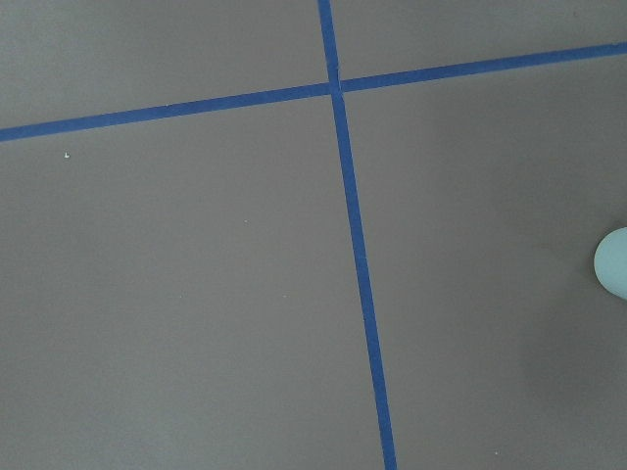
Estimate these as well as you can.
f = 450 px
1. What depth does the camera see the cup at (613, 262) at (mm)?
346 millimeters from the camera.
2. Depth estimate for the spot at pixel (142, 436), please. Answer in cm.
Roughly 37.6 centimeters.
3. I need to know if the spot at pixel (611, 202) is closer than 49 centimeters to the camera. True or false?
True
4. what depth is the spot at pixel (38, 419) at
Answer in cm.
It's roughly 37.5 centimeters from the lens.
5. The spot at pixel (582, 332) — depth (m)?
The depth is 0.379 meters.
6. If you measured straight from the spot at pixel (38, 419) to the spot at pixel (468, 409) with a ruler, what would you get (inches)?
Roughly 14.1 inches.
